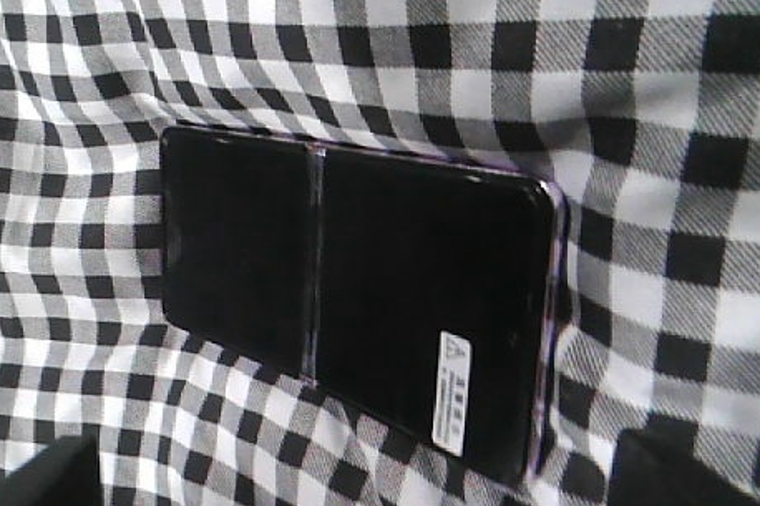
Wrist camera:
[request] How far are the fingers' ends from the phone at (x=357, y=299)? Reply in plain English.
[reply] Measured at the fingertips, my distance to the phone at (x=357, y=299) is 113 millimetres.
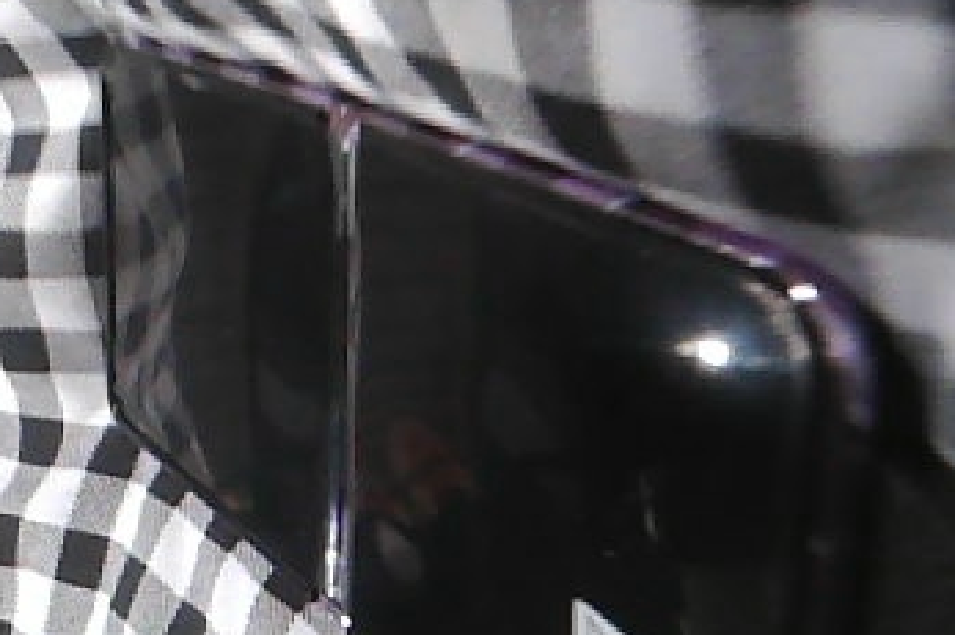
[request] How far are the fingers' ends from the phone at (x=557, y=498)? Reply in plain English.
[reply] Measured at the fingertips, my distance to the phone at (x=557, y=498) is 24 millimetres.
